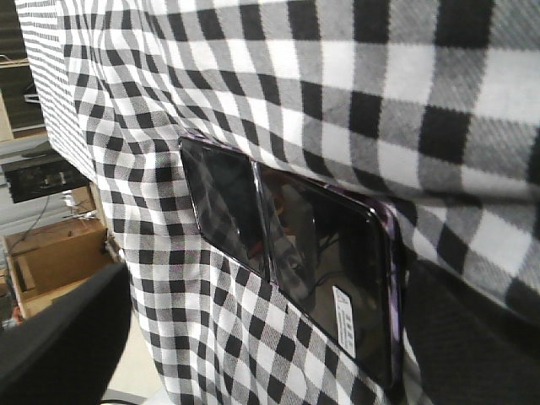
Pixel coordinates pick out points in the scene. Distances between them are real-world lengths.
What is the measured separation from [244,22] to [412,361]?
12.1cm

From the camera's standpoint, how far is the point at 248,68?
4.91 inches

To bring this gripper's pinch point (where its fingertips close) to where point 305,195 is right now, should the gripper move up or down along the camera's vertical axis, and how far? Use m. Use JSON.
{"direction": "up", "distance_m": 0.028}

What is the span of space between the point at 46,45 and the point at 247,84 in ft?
2.933

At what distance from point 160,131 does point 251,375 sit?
0.156 m

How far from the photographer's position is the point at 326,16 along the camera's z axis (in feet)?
0.297

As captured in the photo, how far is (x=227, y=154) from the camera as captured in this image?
7.96 inches

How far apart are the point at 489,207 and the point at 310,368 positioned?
0.140m

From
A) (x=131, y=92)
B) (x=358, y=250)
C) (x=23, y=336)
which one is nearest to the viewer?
(x=23, y=336)

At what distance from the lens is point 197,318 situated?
0.955ft

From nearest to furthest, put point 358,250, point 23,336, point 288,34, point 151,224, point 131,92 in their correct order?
1. point 23,336
2. point 288,34
3. point 358,250
4. point 131,92
5. point 151,224

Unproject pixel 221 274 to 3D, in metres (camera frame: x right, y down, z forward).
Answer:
(-0.032, 0.057, 0.276)

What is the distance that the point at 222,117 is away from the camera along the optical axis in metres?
0.156

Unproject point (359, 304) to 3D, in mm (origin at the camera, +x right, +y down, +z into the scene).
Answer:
(32, 42, 153)

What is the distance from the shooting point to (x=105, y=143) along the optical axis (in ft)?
0.958

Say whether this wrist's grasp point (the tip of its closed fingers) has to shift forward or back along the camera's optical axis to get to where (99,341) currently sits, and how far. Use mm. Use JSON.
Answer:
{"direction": "back", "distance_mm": 25}

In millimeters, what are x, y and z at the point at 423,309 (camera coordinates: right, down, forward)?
(39, 31, 108)

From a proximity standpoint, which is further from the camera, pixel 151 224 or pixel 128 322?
pixel 151 224

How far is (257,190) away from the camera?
190 millimetres

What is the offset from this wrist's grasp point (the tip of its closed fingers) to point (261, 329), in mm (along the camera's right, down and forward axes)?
(-5, 48, 112)

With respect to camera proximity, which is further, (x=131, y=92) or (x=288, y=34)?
(x=131, y=92)

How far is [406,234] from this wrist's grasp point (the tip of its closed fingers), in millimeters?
45

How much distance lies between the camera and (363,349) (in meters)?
0.162

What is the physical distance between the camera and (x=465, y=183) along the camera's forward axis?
8.4cm

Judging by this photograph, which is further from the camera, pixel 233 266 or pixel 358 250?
pixel 233 266

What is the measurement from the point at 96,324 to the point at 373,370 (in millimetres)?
109

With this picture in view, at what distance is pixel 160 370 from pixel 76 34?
0.253 meters
